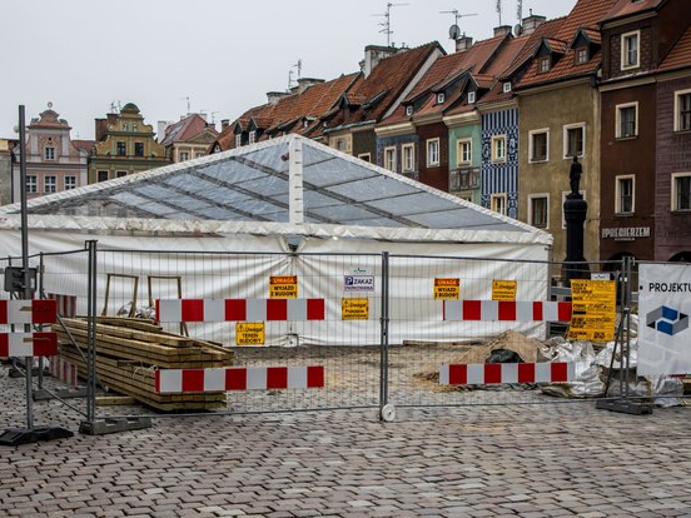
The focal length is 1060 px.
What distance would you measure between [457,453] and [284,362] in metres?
5.06

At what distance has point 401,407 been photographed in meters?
11.4

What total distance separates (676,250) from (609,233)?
11.7 ft

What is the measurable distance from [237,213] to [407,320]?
3860 millimetres

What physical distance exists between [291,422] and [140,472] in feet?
9.29

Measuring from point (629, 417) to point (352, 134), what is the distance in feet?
158

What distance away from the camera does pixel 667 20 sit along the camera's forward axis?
127ft

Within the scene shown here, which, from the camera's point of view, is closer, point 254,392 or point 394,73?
point 254,392

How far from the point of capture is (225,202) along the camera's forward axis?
2069 cm

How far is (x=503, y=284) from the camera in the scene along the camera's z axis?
12.2 meters

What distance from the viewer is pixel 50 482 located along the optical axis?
25.2ft

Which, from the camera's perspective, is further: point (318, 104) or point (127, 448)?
point (318, 104)

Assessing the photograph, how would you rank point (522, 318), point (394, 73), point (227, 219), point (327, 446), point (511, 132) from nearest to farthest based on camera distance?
1. point (327, 446)
2. point (522, 318)
3. point (227, 219)
4. point (511, 132)
5. point (394, 73)

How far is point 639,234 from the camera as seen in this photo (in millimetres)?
39080

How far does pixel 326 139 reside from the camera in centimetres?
6152

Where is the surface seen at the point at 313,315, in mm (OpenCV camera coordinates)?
(-317, 564, 10544)

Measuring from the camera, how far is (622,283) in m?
12.0

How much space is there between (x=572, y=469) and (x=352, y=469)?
5.73 ft

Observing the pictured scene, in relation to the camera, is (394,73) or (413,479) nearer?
(413,479)

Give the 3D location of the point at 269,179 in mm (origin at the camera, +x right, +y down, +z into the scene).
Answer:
(-1538, -1614, 21591)

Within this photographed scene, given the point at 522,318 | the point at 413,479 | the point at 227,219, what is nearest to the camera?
the point at 413,479

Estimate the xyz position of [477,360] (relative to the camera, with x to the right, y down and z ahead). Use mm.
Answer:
(1805, 1395, 14579)

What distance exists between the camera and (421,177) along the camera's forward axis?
171ft
